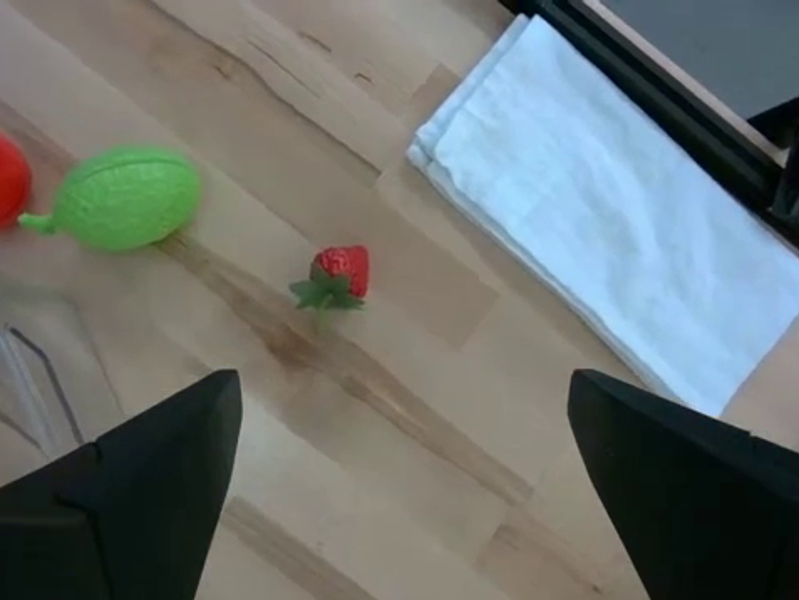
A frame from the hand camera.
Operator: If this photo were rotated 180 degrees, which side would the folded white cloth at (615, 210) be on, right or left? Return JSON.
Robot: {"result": "left"}
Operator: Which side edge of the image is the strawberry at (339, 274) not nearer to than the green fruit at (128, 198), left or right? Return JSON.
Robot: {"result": "left"}
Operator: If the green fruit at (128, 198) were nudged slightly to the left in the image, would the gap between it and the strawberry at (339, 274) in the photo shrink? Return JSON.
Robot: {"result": "no"}
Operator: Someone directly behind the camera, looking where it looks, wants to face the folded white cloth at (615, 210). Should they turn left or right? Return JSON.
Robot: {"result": "right"}
